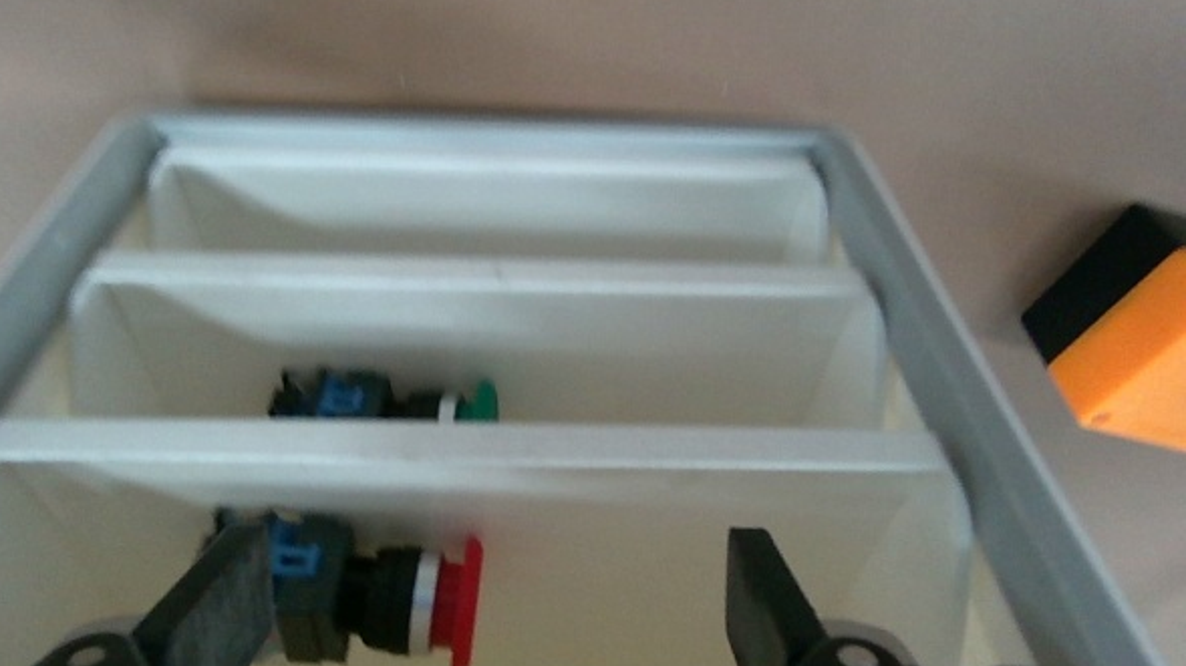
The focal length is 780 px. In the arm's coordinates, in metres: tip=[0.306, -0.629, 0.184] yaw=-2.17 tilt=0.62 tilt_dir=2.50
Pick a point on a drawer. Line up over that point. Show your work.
Drawer: pixel (500, 461)
Where the gripper would land: (530, 138)
Gap right in the picture ≈ -0.002 m
Gap up in the picture ≈ -0.013 m
Picture right, in the arm's axes = (cos(yaw), sin(yaw)) = (cos(-2.17), sin(-2.17)) = (-0.564, -0.826)
Picture up, in the arm's axes = (-sin(yaw), cos(yaw)) = (0.826, -0.564)
Move = gap right * picture right + gap up * picture up = -0.002 * (-0.564, -0.826) + (-0.013) * (0.826, -0.564) = (-0.010, 0.009) m
New position = tip + move = (0.306, -0.629) + (-0.010, 0.009) = (0.296, -0.620) m
Length of the move = sqrt((-0.010)^2 + 0.009^2) = 0.013 m
Lined up before the move (within 0.02 m)? 0.013 < 0.02, so yes
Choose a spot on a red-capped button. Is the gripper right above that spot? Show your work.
Red-capped button: pixel (391, 598)
Where the gripper would land: (530, 138)
Gap right in the picture ≈ -0.033 m
Gap up in the picture ≈ -0.049 m
Picture right, in the arm's axes = (cos(yaw), sin(yaw)) = (cos(-2.17), sin(-2.17)) = (-0.564, -0.826)
Picture up, in the arm's axes = (-sin(yaw), cos(yaw)) = (0.826, -0.564)
Move = gap right * picture right + gap up * picture up = -0.033 * (-0.564, -0.826) + (-0.049) * (0.826, -0.564) = (-0.022, 0.055) m
New position = tip + move = (0.306, -0.629) + (-0.022, 0.055) = (0.284, -0.574) m
Length of the move = sqrt((-0.022)^2 + 0.055^2) = 0.059 m
Lined up (within 0.02 m)? 0.059 >= 0.02, so no
